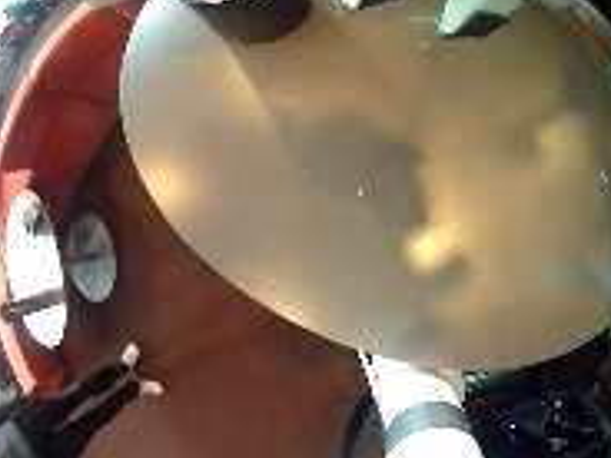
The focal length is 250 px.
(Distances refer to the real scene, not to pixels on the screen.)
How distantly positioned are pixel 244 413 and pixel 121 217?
1393 millimetres

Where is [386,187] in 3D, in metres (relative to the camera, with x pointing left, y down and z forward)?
(-0.079, -0.044, 0.251)

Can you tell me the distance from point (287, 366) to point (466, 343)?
104.8 cm

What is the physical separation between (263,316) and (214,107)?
996 mm

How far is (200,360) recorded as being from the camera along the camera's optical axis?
3.832ft

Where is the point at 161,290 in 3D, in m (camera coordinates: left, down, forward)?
(0.807, 0.299, 1.230)

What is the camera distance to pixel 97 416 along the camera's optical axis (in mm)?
798

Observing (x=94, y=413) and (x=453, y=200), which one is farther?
(x=94, y=413)

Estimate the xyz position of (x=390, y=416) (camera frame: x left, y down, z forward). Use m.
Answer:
(-0.090, 0.176, 0.190)

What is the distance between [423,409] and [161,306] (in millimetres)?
1434

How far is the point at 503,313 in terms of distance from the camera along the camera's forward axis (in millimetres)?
220

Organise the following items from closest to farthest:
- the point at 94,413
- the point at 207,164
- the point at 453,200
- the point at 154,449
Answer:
the point at 453,200, the point at 207,164, the point at 94,413, the point at 154,449

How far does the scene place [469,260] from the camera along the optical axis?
0.23 m

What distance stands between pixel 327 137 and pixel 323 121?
0.063 ft

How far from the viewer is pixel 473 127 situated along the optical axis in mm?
235

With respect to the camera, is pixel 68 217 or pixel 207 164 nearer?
pixel 207 164

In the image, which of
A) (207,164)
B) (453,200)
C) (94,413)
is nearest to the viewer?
(453,200)

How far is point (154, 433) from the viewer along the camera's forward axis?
49.53 inches

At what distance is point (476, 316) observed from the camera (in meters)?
0.23

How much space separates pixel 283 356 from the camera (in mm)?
1082

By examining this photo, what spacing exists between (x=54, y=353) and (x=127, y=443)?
1.13 m

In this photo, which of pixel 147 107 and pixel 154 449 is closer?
pixel 147 107

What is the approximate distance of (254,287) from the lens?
27.7 centimetres
